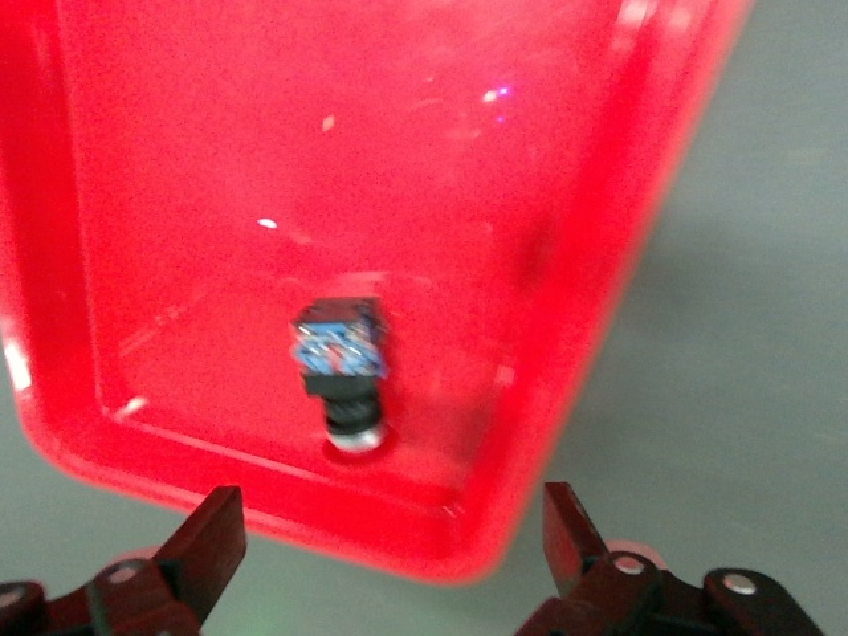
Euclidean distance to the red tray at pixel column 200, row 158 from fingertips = 16.9cm
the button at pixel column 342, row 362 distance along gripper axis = 6.4cm
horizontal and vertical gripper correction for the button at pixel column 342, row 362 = Left 2.7cm, up 4.0cm
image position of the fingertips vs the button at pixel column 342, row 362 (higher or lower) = Lower
